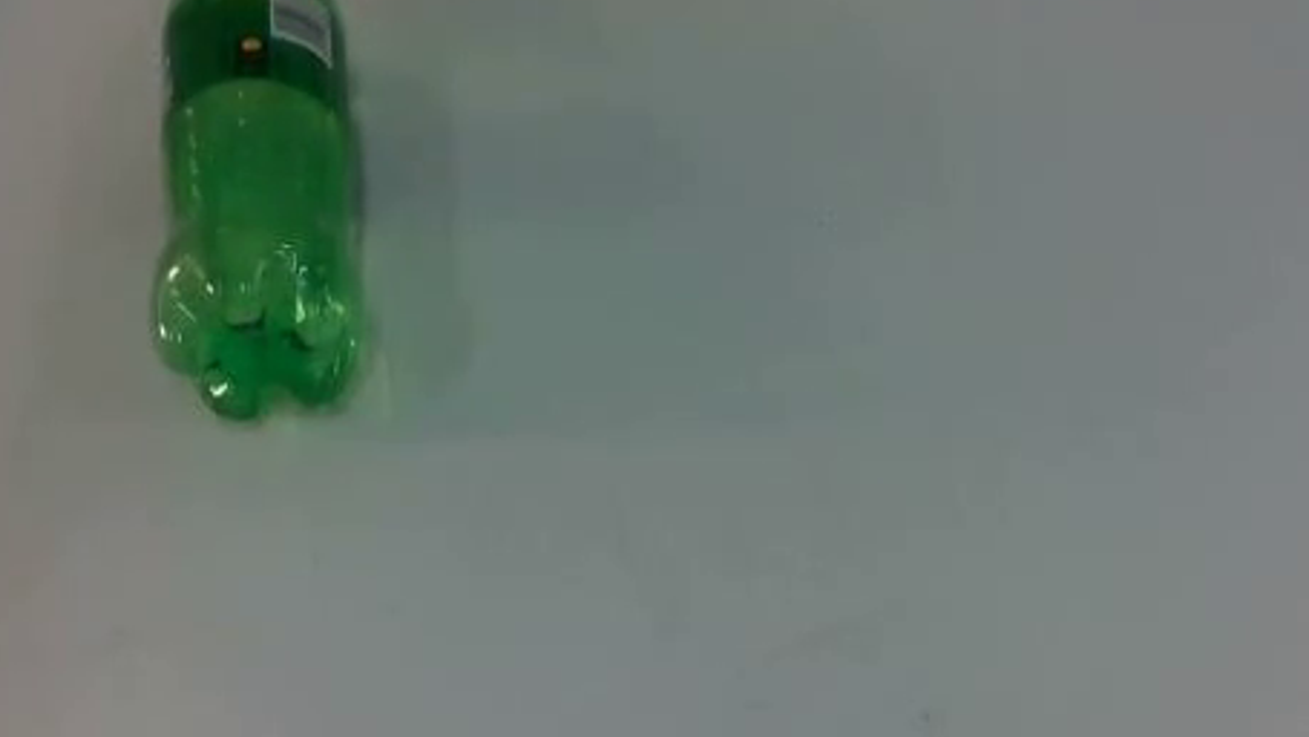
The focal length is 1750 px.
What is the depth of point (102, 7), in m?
0.69
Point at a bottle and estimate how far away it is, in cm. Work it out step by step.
Position in the image: (260, 309)
Edges: (165, 154), (358, 154)
Size in pixels = 358 - 165 = 193 px
Real size ~ 6.2 cm
Depth = focal length * real size / size in pixels = 1750 * 6.2 / 193 = 56.2 cm
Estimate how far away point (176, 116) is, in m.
0.57
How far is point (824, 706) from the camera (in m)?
0.47
